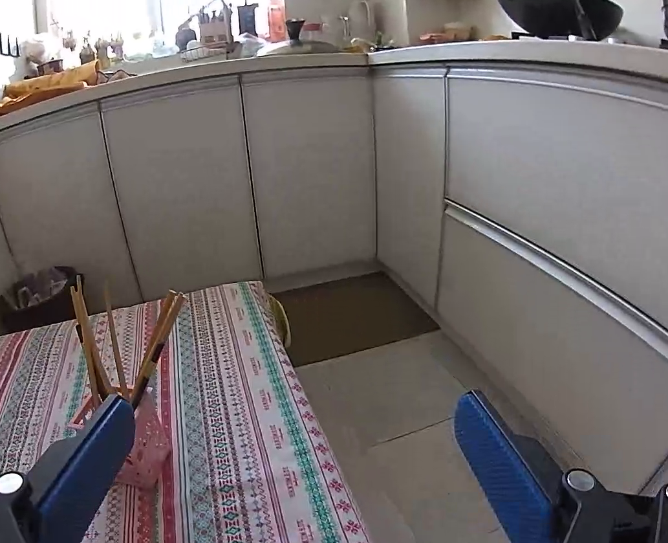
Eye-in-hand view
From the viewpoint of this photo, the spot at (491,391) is 89cm away.
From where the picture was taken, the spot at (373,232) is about 134cm away.
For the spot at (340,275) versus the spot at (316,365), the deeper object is the spot at (340,275).
